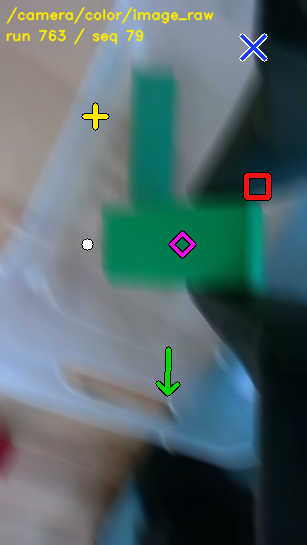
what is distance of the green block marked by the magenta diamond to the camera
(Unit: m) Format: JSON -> {"result_m": 0.098}
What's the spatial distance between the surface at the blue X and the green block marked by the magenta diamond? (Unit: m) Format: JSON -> {"result_m": 0.167}
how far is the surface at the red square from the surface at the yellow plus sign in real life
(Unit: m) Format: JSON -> {"result_m": 0.128}
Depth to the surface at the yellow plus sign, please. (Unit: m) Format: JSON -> {"result_m": 0.168}
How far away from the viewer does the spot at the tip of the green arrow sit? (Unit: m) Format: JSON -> {"result_m": 0.195}
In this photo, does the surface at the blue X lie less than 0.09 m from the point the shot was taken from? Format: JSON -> {"result": false}
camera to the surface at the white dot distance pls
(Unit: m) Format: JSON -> {"result_m": 0.175}
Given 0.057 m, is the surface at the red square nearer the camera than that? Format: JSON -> {"result": false}
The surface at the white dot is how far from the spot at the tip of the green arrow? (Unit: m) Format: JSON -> {"result_m": 0.118}
